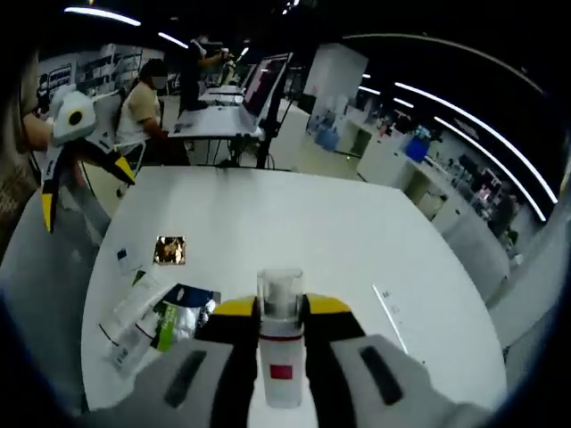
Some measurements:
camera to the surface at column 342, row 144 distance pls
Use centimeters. 340.2
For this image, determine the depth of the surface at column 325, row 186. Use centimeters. 63.4
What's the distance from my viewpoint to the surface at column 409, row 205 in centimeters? 75.6
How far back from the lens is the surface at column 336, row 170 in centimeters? 276.1
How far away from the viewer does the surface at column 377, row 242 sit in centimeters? 47.2
